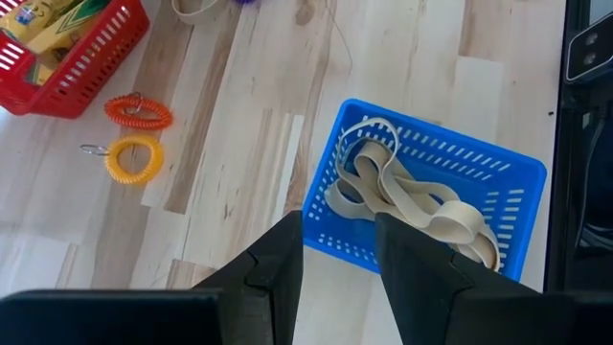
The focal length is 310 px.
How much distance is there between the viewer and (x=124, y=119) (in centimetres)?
29.3

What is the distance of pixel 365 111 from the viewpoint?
0.765ft

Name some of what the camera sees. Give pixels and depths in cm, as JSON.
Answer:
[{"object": "blue basket", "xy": [516, 177], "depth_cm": 23.4}]

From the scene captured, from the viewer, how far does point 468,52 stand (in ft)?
0.974

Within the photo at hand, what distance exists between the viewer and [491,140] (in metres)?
0.281

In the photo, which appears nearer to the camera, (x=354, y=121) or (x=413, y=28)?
(x=354, y=121)

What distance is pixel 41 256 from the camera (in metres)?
0.284

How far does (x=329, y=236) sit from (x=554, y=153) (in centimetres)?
21.5

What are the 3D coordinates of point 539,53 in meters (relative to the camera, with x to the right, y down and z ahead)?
(0.221, -0.116, 0.293)

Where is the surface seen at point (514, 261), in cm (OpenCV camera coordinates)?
(14.0, 5.9, 20.9)

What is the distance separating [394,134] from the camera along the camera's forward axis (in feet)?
0.782

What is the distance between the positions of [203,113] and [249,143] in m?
0.056

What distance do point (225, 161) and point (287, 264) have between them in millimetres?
232

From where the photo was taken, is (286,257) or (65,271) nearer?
(286,257)

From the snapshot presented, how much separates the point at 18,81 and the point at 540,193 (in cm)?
46.8

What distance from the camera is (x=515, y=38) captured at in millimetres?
297

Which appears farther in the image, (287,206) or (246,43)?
(246,43)

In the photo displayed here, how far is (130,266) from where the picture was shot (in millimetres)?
278
